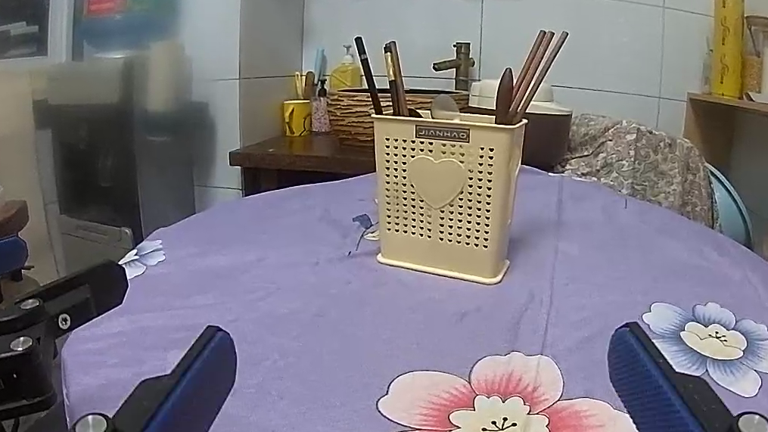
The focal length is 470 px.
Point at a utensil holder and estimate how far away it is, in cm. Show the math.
Position in the image: (444, 175)
Edge pixels: (430, 273), (449, 121)
Span in the image = sqrt((449 - 430)**2 + (273 - 121)**2) = 153 px
Physical span ~ 15.4 cm
Distance = focal length * physical span / span in the image = 470 * 15.4 / 153 = 47.3 cm
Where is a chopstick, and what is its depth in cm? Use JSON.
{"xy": [516, 114], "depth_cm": 44.0}
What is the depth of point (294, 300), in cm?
39.8
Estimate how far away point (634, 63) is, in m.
1.32
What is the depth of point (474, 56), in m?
1.41
